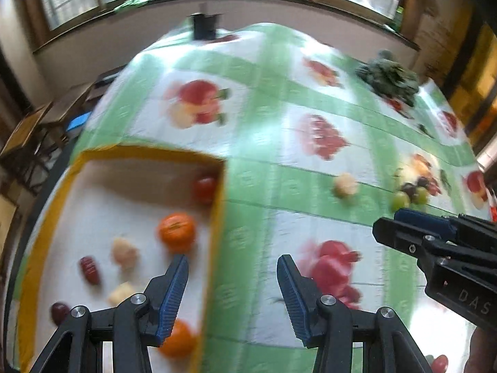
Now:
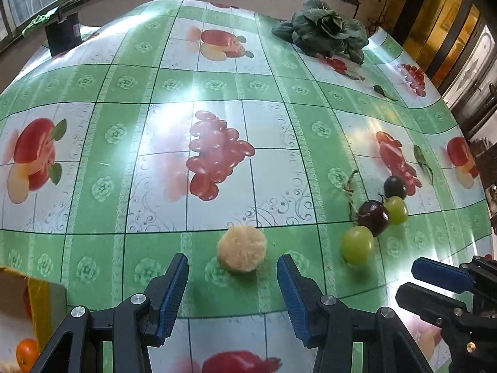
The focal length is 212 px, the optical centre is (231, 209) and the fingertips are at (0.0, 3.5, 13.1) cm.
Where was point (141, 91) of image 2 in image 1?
[278, 91]
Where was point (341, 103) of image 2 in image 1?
[395, 131]
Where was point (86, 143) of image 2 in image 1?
[245, 109]
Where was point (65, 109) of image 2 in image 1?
[226, 82]
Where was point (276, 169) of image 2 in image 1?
[359, 156]
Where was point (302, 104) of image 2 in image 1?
[372, 126]
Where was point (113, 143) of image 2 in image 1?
[263, 116]
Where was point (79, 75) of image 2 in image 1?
[233, 64]
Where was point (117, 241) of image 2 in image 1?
[272, 167]
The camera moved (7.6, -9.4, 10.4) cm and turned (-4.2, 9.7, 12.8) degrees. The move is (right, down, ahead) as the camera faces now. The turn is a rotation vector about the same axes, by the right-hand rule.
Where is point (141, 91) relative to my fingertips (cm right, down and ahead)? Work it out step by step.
In image 1: (278, 91)
Lens distortion: too large to triangulate
Depth: about 18.6 cm
Right of the camera: about -9.7 cm
Down from the camera: about -12.6 cm
Offset = (right, down, depth) - fingertips = (-9.7, -12.6, 18.6) - (0.0, 3.5, 13.1) = (-9.7, -16.1, 5.5) cm
Between the fingers? no
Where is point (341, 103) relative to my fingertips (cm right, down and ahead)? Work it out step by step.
In image 1: (395, 131)
Lens distortion: too large to triangulate
Depth: about 21.5 cm
Right of the camera: about 13.7 cm
Down from the camera: about -13.2 cm
Offset = (right, down, depth) - fingertips = (13.7, -13.2, 21.5) - (0.0, 3.5, 13.1) = (13.7, -16.7, 8.4) cm
Between the fingers? no
